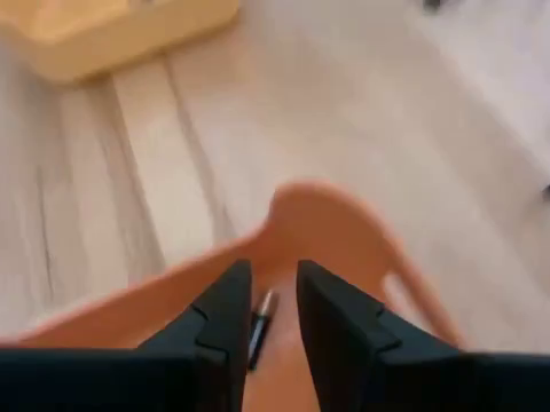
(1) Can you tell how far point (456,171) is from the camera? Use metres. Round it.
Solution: about 0.24 m
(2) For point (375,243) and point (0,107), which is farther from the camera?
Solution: point (0,107)
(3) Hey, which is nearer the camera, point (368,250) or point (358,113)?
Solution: point (368,250)
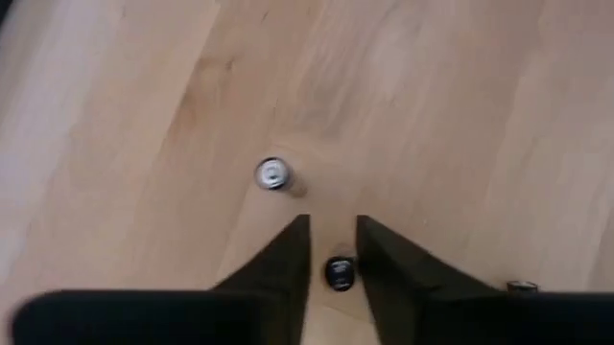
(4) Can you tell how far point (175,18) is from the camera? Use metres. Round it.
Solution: about 0.15 m
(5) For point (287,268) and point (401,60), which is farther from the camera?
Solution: point (401,60)
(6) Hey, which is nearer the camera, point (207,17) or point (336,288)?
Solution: point (336,288)
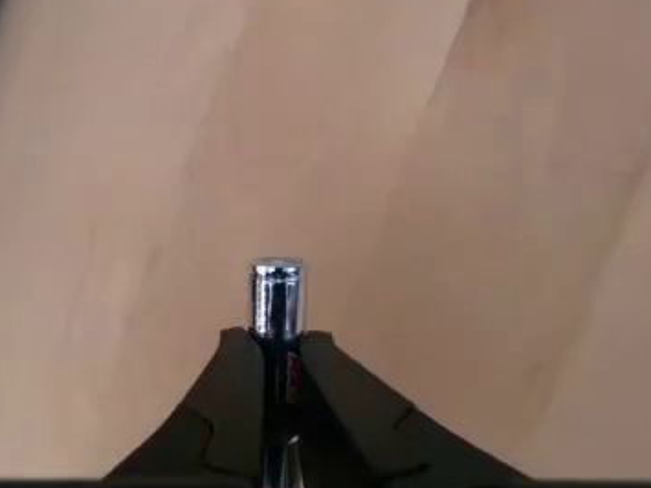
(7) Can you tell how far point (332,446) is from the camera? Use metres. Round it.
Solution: about 0.08 m
